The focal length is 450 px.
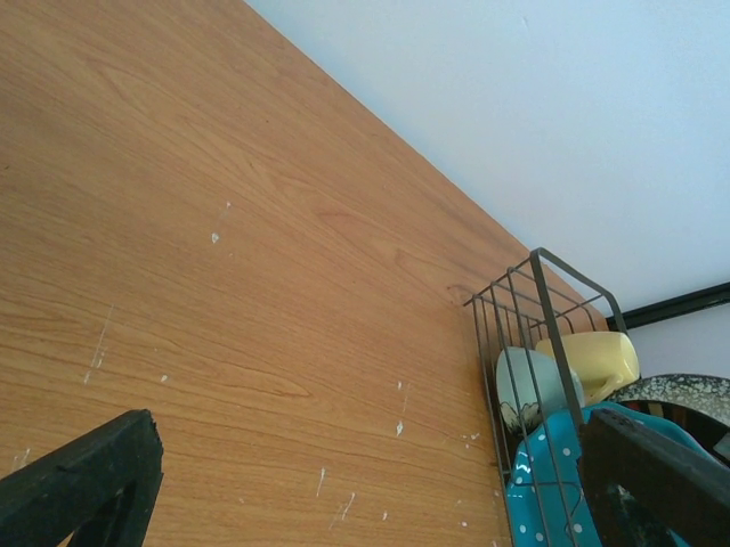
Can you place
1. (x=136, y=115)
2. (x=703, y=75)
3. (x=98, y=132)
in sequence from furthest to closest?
(x=703, y=75)
(x=136, y=115)
(x=98, y=132)

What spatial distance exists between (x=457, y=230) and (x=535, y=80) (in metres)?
0.21

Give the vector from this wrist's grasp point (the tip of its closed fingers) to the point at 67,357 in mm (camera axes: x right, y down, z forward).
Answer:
(-153, 8, 134)

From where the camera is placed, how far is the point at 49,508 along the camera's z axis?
0.06m

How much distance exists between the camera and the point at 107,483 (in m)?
0.08

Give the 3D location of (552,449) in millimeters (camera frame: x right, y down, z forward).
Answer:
(186, 170, 429)

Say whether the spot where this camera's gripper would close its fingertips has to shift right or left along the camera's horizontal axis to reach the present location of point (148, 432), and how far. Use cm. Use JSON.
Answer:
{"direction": "left", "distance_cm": 4.5}

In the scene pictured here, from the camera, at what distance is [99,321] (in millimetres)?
246

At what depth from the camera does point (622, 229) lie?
741mm

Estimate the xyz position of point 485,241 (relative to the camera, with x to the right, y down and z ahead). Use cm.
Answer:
(18.6, -5.1, 66.9)

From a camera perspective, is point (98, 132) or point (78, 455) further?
point (98, 132)

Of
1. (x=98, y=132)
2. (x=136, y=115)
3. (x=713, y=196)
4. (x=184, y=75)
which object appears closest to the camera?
(x=98, y=132)

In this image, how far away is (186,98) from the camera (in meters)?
0.35

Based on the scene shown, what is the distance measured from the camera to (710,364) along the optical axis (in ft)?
2.81

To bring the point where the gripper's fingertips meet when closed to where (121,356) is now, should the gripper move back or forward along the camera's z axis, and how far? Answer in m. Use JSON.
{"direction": "forward", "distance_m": 0.152}

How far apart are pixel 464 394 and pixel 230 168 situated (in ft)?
1.07

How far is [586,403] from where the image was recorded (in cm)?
53.0

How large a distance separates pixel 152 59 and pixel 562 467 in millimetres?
507

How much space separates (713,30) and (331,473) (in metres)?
0.58

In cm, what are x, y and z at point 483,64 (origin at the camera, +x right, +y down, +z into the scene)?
(14.0, -24.2, 51.0)

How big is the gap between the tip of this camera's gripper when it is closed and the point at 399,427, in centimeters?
30.9

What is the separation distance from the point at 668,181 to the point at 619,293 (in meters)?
0.33

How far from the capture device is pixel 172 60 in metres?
0.36

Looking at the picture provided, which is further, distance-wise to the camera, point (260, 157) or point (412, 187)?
point (412, 187)

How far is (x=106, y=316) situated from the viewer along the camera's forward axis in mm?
250

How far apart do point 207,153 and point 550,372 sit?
40.5cm

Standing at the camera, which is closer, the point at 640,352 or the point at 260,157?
the point at 260,157
